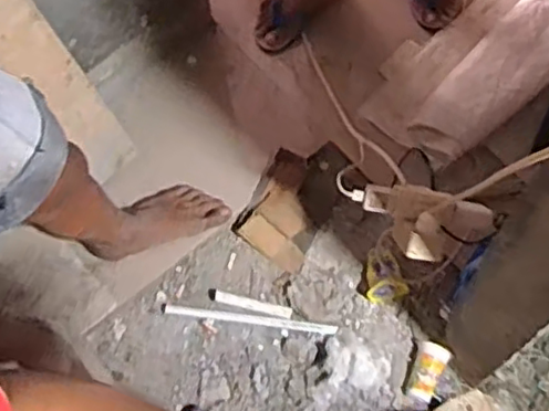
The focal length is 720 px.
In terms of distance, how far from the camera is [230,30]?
1.558m

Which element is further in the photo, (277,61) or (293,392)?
(277,61)

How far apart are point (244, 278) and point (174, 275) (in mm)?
133

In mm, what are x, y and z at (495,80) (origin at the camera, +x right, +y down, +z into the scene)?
(438, -249, 1420)

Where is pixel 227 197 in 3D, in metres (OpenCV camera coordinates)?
(-0.103, -0.018, 1.593)

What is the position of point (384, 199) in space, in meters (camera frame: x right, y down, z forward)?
(0.166, -0.009, 1.085)

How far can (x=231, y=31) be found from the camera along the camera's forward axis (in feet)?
5.116

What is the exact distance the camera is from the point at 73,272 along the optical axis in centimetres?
137.5

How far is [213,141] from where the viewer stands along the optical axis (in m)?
1.594

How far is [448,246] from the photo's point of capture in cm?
134.2

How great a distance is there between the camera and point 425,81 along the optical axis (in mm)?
1472

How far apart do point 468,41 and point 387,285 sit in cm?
57.4

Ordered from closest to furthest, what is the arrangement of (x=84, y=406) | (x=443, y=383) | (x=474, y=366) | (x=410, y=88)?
(x=84, y=406)
(x=474, y=366)
(x=443, y=383)
(x=410, y=88)

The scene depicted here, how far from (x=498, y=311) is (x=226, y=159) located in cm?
77.2

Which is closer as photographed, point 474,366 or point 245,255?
point 474,366

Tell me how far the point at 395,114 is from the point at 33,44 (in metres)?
0.714

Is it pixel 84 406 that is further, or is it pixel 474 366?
pixel 474 366

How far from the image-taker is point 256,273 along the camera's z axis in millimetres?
1396

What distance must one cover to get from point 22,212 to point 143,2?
716 mm

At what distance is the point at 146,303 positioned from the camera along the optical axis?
1.382 m

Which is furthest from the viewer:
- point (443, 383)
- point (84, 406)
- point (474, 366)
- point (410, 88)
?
point (410, 88)

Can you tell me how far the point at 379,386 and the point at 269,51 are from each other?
735 millimetres

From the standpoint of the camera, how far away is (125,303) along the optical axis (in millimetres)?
1379
